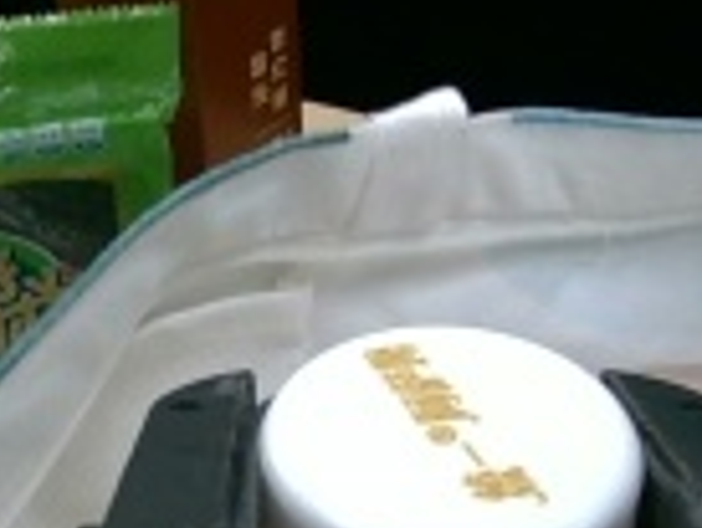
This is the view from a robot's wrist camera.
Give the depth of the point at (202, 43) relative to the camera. 0.306 m
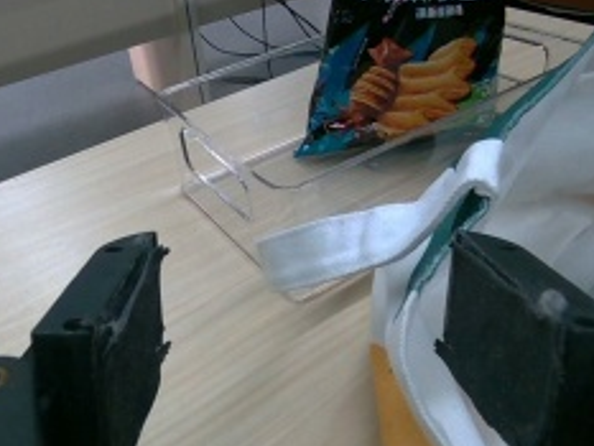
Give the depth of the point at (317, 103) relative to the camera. 0.397 m
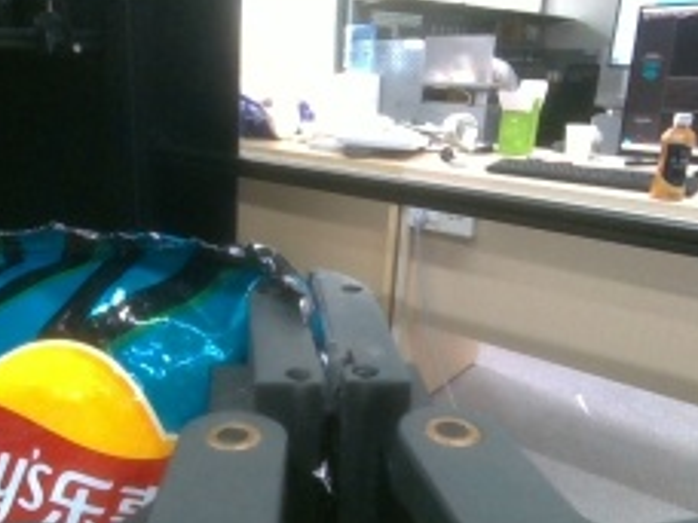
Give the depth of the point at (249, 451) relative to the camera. 0.067 m
